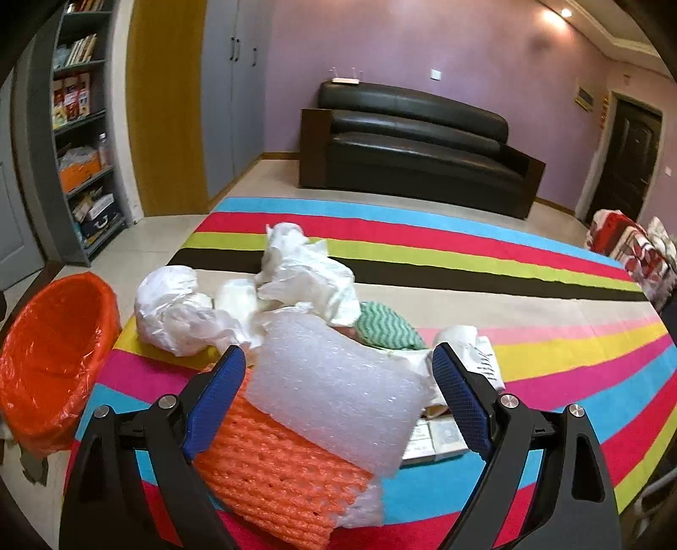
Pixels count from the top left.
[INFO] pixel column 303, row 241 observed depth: 10.2 inches
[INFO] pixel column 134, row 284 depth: 32.5 inches
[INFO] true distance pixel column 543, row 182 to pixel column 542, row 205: 11.0 inches
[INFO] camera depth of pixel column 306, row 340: 4.6 inches
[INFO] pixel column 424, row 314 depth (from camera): 10.3 inches
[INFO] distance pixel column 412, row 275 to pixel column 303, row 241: 5.4 inches
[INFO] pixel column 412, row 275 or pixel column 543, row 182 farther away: Pixel column 543, row 182
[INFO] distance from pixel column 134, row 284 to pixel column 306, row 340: 42.8 inches
